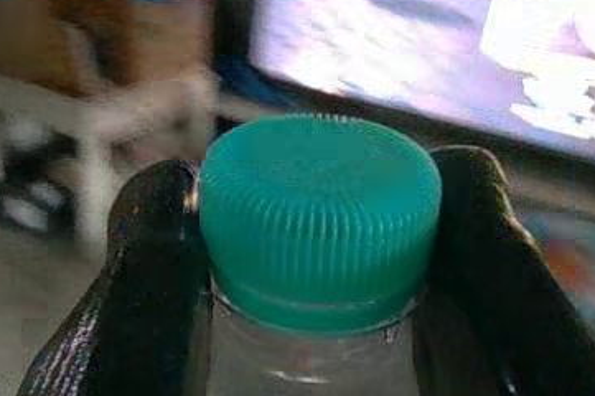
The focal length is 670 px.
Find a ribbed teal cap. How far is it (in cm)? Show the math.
Position in the image: (318, 203)
Edge pixels: (201, 224), (435, 224)
Size in pixels = 435 - 201 = 234 px
Physical size ≈ 2.7 cm
Distance = focal length × physical size / size in pixels = 670 × 2.7 / 234 = 7.7 cm
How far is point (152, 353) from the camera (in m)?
0.062
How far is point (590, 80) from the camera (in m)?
1.471
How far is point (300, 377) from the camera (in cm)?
8.8
